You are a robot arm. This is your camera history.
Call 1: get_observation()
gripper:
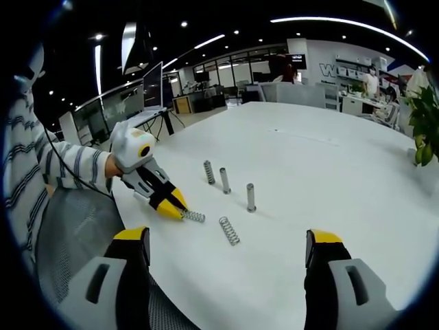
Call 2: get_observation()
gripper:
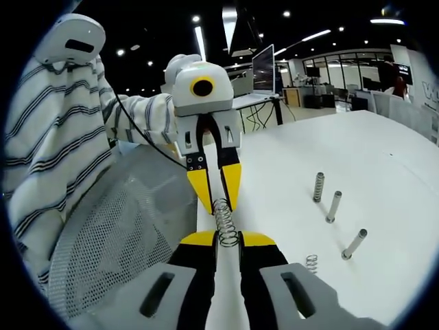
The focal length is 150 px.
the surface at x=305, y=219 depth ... 20.4 centimetres.
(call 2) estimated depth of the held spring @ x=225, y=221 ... 12.6 centimetres.
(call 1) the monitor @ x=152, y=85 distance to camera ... 62.2 centimetres.
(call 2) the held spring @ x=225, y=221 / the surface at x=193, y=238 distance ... 4.1 centimetres.
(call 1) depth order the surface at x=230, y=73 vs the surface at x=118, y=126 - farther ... The surface at x=230, y=73.
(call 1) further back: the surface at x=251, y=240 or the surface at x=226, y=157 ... The surface at x=226, y=157.
